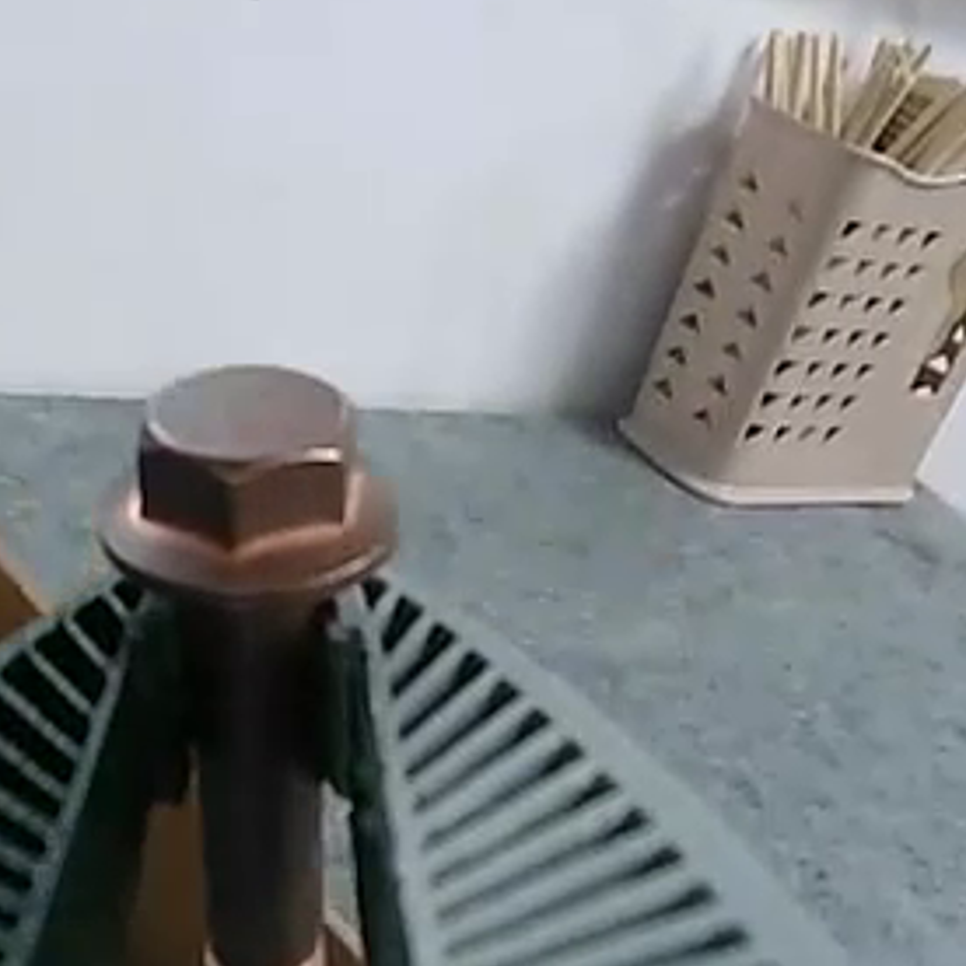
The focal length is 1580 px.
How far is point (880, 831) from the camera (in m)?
0.478
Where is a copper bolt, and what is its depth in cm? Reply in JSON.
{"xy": [253, 512], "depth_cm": 11.4}
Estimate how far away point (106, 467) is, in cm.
53.4
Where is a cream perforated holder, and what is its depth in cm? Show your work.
Location: (845, 292)
Edge pixels: (767, 501), (898, 169)
Size in pixels = sqrt((898 - 767)**2 + (501 - 169)**2) = 357 px
True size ~ 15.2 cm
Depth = focal length * true size / size in pixels = 1580 * 15.2 / 357 = 67.3 cm
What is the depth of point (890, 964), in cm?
42.1
